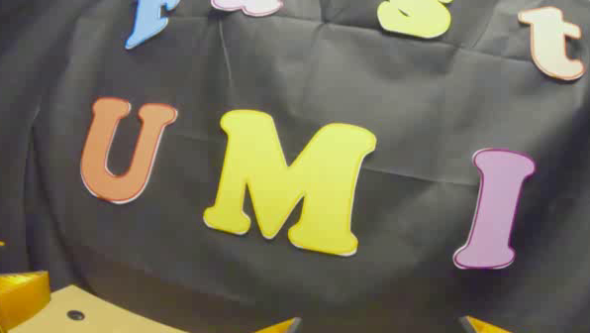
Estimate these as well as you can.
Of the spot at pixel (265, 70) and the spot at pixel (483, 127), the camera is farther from the spot at pixel (265, 70).
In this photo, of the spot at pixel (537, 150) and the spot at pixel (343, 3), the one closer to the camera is the spot at pixel (537, 150).
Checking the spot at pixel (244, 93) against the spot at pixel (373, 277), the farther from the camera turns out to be the spot at pixel (244, 93).
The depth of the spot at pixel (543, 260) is 0.547 m.
